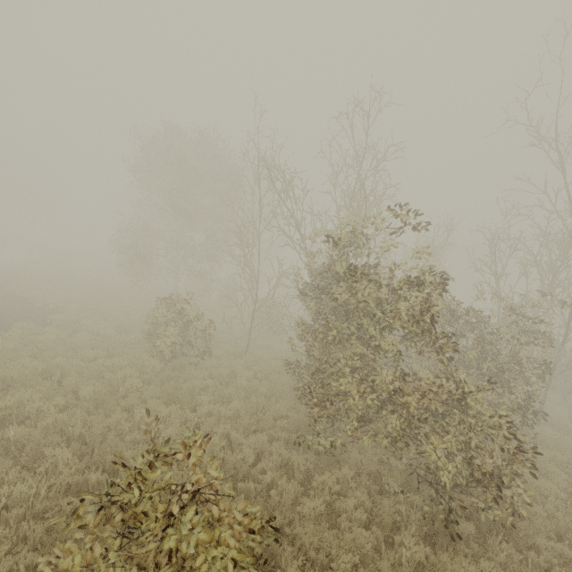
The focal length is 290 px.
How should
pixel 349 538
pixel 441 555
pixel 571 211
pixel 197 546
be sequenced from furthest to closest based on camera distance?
pixel 571 211
pixel 441 555
pixel 349 538
pixel 197 546

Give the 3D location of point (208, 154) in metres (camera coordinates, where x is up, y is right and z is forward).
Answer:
(11.62, -6.82, 25.22)

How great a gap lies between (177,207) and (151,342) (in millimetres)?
11824

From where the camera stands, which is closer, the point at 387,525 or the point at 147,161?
the point at 387,525

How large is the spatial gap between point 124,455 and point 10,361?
19.7ft

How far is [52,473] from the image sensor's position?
5379 mm

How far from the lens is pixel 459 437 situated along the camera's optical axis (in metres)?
5.81

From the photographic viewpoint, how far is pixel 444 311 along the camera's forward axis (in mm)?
9391

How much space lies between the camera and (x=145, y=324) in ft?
51.7

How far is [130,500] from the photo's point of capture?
3184 millimetres

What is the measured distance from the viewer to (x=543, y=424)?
42.1 feet

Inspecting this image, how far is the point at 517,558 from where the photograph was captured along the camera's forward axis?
213 inches

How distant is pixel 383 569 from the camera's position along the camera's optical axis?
4.72m

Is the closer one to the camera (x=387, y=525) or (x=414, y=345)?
(x=387, y=525)

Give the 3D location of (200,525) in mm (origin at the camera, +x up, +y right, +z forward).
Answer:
(-2292, -818, 2742)

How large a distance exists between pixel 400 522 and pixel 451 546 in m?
0.97

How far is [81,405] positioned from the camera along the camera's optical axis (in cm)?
781

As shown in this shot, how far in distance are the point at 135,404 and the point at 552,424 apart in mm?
17987

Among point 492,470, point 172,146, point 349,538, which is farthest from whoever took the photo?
point 172,146

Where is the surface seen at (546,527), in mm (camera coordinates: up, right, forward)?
(-5577, 6010, 6598)

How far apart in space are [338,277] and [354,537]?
17.2 ft

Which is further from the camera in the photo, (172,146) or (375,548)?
(172,146)
